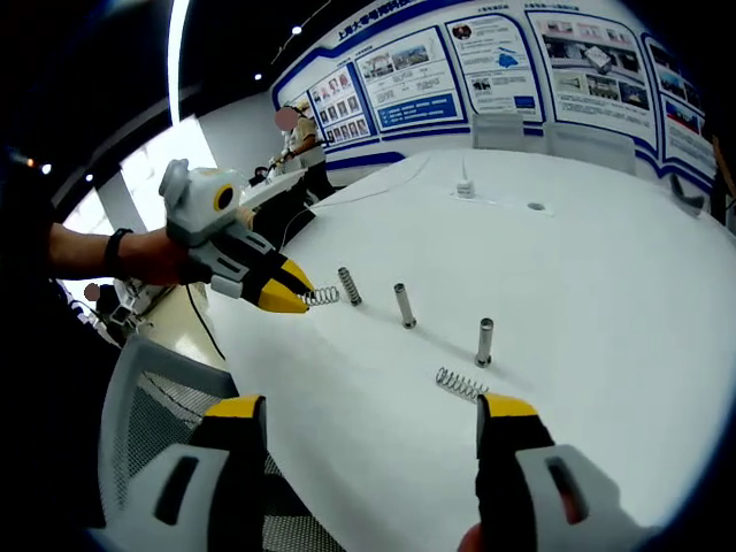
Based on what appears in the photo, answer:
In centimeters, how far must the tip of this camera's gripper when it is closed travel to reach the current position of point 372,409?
10.2

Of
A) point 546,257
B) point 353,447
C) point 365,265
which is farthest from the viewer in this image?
point 365,265

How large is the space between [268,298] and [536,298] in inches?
11.64

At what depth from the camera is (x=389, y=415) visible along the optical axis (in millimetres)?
200

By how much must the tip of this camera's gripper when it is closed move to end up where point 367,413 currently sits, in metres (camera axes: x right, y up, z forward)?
(-0.009, -0.060, 0.082)

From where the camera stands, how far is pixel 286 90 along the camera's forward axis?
3068 millimetres

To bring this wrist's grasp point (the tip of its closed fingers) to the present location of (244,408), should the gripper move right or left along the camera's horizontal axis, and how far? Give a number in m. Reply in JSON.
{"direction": "left", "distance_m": 0.056}

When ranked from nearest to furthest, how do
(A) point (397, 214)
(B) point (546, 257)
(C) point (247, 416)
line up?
(C) point (247, 416), (B) point (546, 257), (A) point (397, 214)

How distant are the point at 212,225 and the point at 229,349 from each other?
0.776ft

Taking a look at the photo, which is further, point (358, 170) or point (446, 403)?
point (358, 170)

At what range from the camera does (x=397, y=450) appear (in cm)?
17.1

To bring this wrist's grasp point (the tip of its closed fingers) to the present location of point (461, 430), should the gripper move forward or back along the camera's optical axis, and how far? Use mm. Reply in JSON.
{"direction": "forward", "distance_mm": 42}

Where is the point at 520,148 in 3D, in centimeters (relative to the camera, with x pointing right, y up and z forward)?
(111.9, 103.2, 137.1)

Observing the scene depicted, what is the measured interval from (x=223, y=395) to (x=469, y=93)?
248.8 centimetres

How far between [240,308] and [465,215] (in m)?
0.483

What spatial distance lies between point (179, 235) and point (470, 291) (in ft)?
1.091

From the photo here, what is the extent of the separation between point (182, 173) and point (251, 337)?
0.274 m

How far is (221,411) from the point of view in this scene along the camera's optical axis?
0.073m

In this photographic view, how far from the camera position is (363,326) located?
0.985 ft

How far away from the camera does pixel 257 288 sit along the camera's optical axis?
0.202m

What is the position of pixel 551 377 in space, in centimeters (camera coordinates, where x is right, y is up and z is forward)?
(16.8, -8.7, 16.9)

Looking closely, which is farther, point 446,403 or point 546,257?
point 546,257

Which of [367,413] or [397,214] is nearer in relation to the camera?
[367,413]

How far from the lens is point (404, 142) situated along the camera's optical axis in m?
2.431

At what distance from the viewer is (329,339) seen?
29.9 centimetres

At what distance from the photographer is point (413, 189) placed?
651 millimetres

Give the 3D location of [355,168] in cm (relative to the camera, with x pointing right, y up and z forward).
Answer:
(-25.0, 173.0, 330.2)
